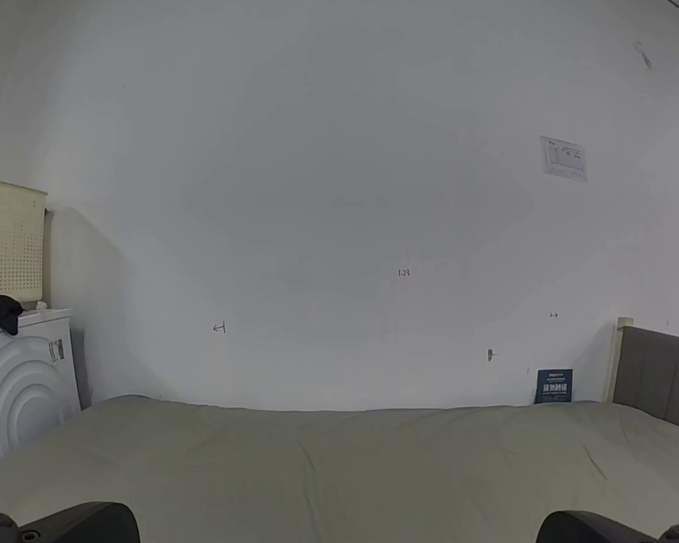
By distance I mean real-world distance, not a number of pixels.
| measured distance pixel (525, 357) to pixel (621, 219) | 77.6 centimetres. |
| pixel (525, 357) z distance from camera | 118.5 centimetres. |
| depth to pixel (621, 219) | 121.4 centimetres. |
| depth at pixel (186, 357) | 118.0 centimetres. |
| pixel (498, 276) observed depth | 120.0 centimetres. |
